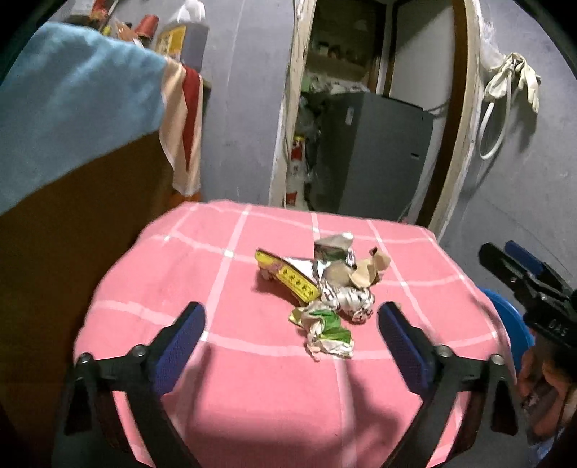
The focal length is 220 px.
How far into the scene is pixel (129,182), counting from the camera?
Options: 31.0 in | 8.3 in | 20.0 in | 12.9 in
8.3 in
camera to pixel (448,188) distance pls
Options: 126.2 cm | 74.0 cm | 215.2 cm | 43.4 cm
74.0 cm
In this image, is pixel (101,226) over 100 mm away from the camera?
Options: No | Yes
Yes
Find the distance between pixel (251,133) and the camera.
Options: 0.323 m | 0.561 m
0.561 m
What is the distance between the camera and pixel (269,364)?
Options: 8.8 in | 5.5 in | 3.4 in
5.5 in
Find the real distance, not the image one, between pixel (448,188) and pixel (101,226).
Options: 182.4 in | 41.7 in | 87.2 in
41.7 in
